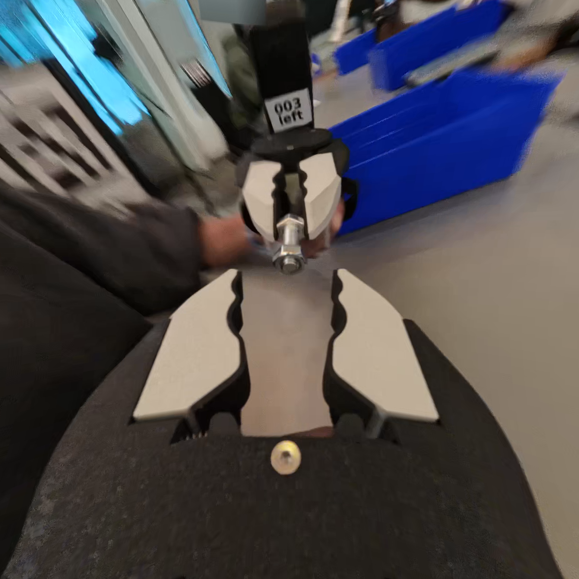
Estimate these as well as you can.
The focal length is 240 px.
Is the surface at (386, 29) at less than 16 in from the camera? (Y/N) N
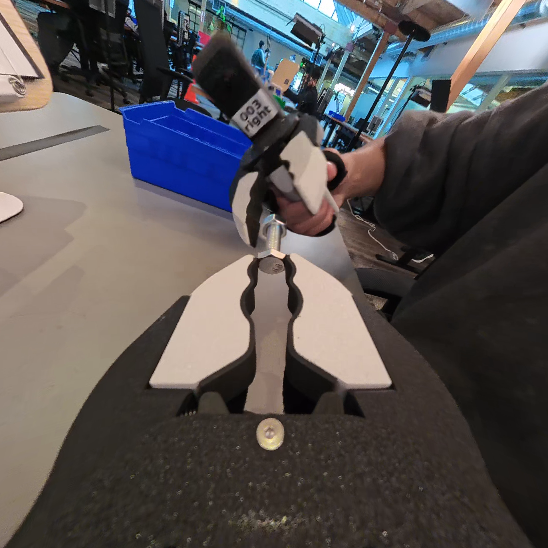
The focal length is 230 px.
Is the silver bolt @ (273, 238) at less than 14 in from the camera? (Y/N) Y
